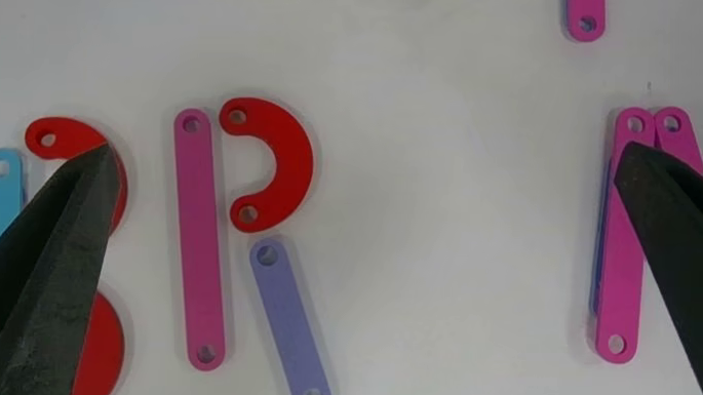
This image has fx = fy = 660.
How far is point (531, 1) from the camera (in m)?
0.365
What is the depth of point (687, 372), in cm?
32.8
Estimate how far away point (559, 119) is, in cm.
35.1
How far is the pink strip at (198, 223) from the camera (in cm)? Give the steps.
True span ~ 13.0 cm
Endpoints: (192, 109), (207, 370)
Apparent span = sqrt((207 - 192)**2 + (370 - 109)**2) = 261 px
Depth = focal length * true span / apparent span = 660 * 13.0 / 261 = 32.9 cm
